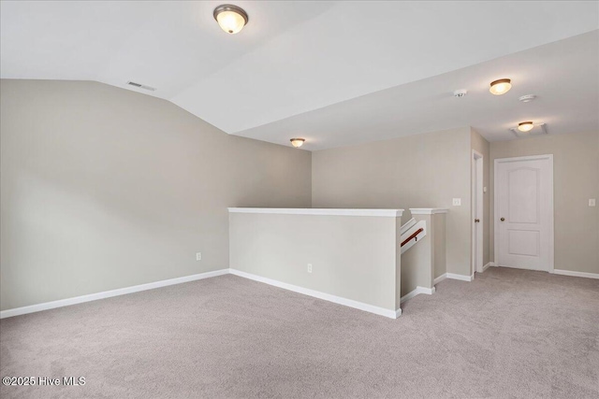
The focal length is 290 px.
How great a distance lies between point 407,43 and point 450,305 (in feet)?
9.70

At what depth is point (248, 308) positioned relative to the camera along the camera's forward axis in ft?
11.4

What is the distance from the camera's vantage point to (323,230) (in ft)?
12.5

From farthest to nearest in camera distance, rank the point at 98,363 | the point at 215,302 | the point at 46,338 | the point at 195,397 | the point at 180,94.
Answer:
1. the point at 180,94
2. the point at 215,302
3. the point at 46,338
4. the point at 98,363
5. the point at 195,397

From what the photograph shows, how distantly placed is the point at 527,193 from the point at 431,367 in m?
4.80

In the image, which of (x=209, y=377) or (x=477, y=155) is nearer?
(x=209, y=377)

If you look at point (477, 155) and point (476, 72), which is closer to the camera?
point (476, 72)

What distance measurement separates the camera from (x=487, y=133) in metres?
5.08

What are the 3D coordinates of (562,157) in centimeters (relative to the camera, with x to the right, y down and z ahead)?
(456, -73, 512)

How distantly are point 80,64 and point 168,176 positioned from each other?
1.76 metres

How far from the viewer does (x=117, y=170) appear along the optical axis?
409cm

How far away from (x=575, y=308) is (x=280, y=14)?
4507 millimetres

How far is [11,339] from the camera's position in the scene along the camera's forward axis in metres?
2.76

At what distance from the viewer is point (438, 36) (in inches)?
97.0

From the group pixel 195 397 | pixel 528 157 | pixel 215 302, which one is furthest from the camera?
pixel 528 157

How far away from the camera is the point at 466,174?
4.68 metres

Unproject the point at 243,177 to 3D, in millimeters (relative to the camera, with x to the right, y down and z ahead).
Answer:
(-1054, -425, 5582)

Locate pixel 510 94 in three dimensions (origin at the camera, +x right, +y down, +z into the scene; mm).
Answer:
(2403, -1193, 3357)

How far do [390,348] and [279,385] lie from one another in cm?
104

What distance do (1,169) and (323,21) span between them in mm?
3808

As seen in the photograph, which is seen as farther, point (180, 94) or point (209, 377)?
point (180, 94)

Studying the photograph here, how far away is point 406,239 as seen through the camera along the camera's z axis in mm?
3924

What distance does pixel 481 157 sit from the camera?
5254mm
